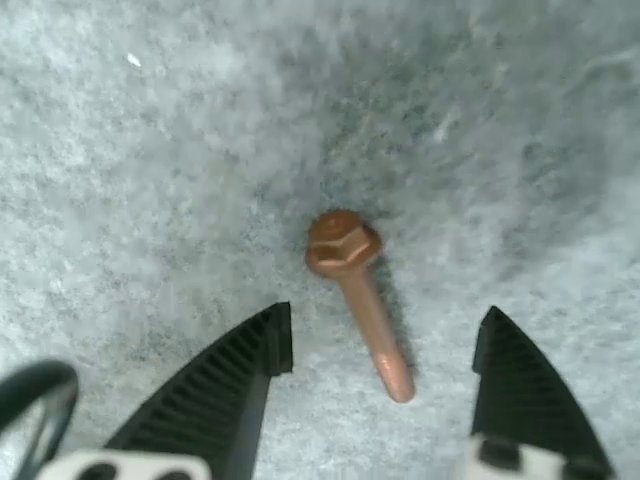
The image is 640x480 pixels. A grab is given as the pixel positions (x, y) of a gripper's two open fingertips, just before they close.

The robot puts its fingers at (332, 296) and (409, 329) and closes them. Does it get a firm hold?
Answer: No

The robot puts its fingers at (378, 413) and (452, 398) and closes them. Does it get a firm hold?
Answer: No

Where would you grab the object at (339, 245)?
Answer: [[324, 332], [426, 300]]

